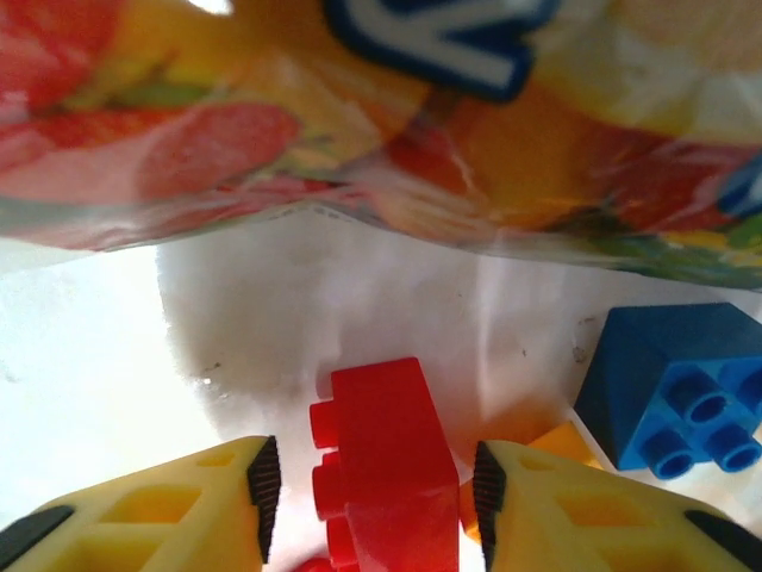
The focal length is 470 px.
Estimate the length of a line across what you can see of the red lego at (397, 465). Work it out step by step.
Actual size ≈ 2.5 cm
Endpoints: (314, 470), (453, 463)
Size in the image = √((453 - 314)² + (470 - 463)²) = 139 px
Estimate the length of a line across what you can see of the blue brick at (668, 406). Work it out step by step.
Actual size ≈ 3.7 cm
Endpoints: (668, 306), (668, 477)
Size in the image = 477 - 306 = 171 px
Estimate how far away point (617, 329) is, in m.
0.10
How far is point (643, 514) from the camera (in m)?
0.06
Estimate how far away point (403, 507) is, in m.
0.08
